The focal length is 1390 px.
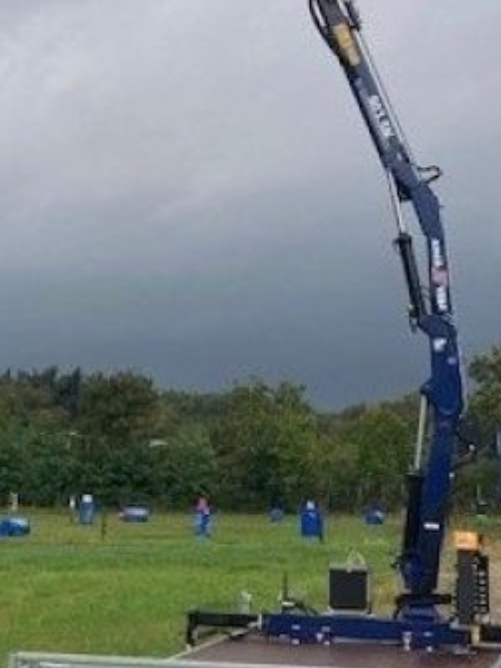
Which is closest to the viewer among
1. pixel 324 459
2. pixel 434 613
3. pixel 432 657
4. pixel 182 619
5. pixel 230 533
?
pixel 432 657

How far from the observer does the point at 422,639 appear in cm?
1039

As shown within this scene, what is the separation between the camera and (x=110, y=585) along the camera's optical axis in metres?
22.6

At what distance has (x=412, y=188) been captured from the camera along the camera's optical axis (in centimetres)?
1320

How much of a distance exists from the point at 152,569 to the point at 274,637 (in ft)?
51.0

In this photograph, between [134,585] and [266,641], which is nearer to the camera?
[266,641]

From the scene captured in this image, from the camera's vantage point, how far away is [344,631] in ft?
35.5

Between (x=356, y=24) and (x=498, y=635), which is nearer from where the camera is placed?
(x=498, y=635)

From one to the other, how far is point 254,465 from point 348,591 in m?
54.3

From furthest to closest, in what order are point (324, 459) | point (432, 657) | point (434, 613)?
1. point (324, 459)
2. point (434, 613)
3. point (432, 657)

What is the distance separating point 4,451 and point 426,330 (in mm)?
58405

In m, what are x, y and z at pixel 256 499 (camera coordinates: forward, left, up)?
(66.38, -0.28, -7.72)

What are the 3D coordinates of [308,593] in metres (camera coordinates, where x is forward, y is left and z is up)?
(21.44, -0.87, -3.88)

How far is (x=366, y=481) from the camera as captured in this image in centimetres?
6665

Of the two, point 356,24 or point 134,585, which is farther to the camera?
point 134,585

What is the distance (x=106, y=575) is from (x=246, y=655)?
50.1 ft

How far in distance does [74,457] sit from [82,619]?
174 feet

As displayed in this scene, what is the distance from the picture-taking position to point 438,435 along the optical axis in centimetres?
1321

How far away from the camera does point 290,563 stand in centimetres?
2791

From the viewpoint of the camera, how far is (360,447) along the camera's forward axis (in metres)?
65.7

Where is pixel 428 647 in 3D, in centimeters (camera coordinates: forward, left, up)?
(1037, -129, -226)

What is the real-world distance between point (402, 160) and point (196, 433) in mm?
59734

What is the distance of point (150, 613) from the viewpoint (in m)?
18.2
